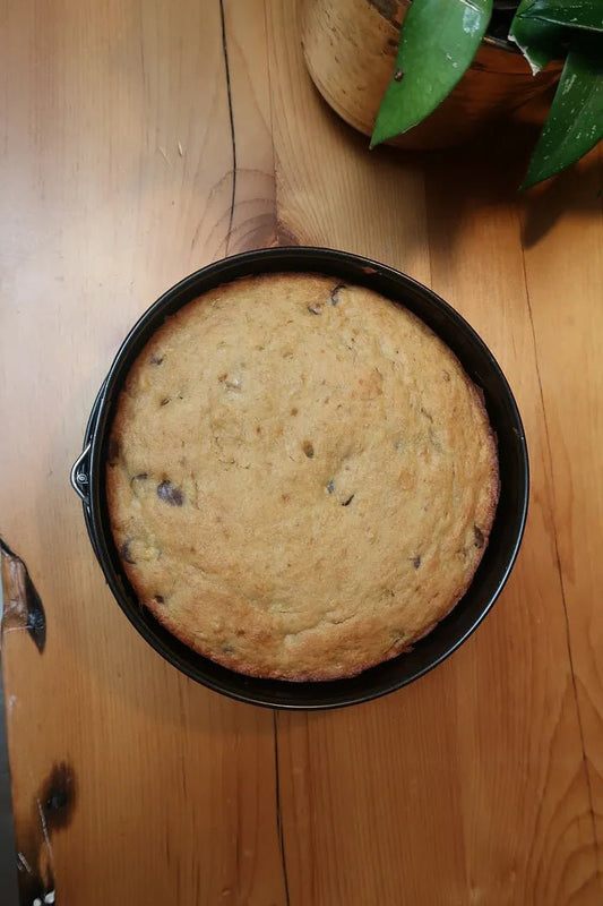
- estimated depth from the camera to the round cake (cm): 58.7
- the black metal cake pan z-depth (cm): 62.1
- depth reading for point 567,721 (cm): 68.0
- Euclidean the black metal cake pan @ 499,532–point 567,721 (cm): 13.9
